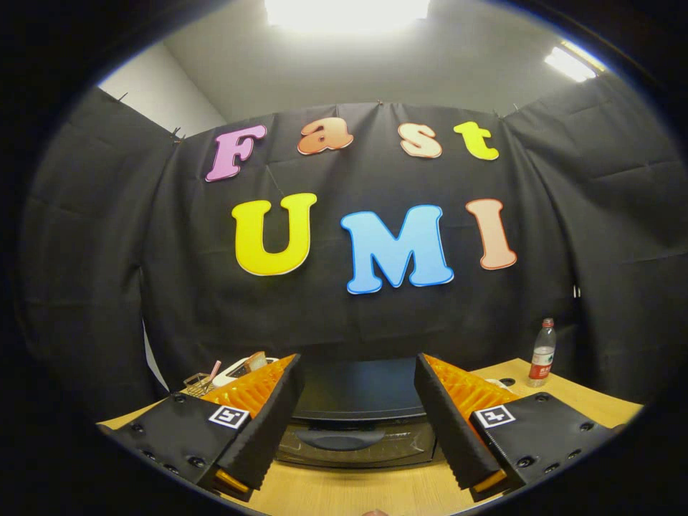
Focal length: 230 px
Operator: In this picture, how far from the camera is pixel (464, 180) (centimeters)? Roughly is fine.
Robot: 82
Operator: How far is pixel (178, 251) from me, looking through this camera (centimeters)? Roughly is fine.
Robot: 83
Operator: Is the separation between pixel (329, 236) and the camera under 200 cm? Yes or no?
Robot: Yes
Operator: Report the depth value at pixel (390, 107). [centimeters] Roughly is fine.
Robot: 97
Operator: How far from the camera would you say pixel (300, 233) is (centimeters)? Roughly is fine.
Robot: 80
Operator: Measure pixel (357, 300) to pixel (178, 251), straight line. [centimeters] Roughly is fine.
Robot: 78
